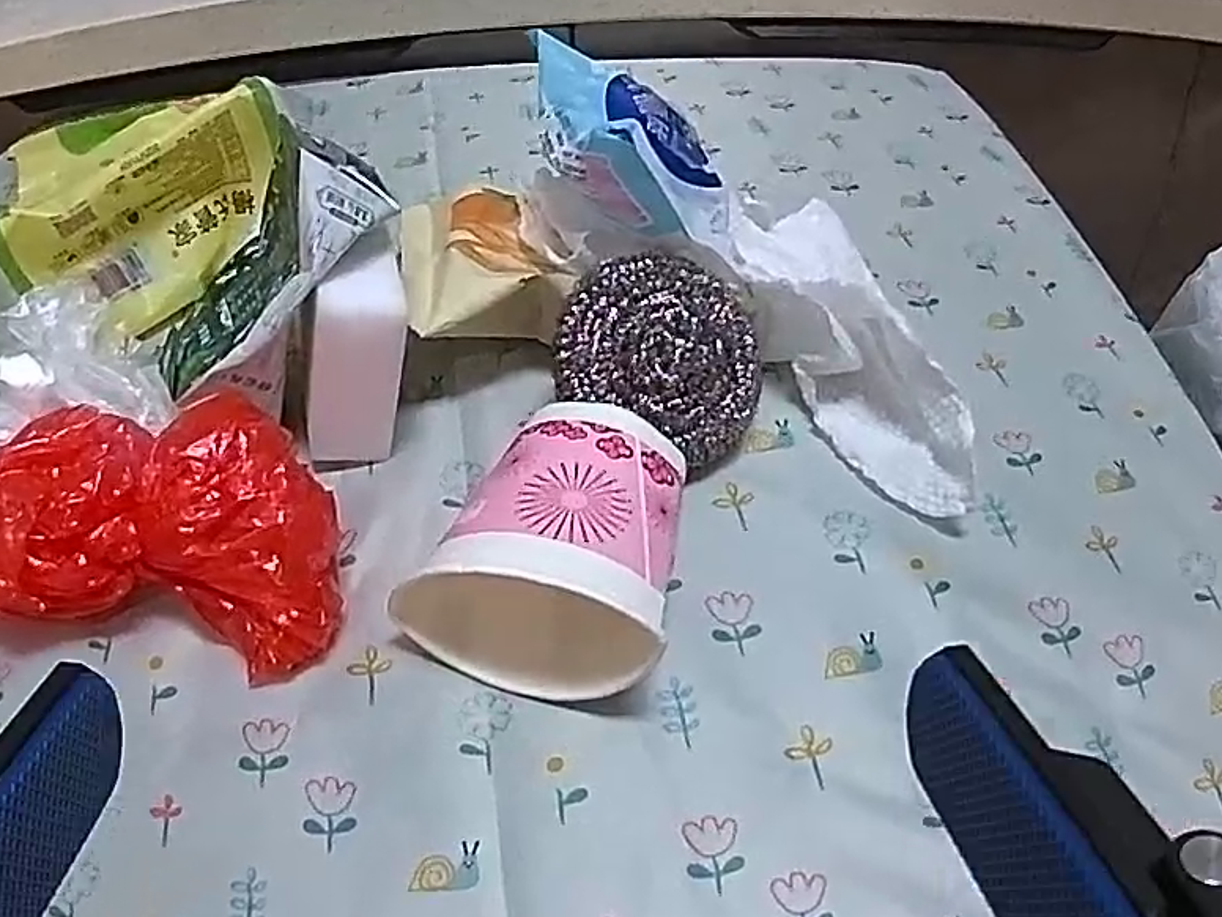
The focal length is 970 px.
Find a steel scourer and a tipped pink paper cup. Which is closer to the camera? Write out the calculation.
Steel scourer: at (657, 341), depth ≈ 32.6 cm
Tipped pink paper cup: at (551, 561), depth ≈ 25.6 cm
Comparison: 25.6 < 32.6
Answer: tipped pink paper cup
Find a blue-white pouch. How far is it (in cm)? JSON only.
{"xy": [630, 144], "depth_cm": 33.5}
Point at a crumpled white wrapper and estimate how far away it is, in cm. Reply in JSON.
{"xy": [874, 364], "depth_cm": 34.6}
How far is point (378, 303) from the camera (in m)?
0.323
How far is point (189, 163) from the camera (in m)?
0.421
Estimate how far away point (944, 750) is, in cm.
9.9
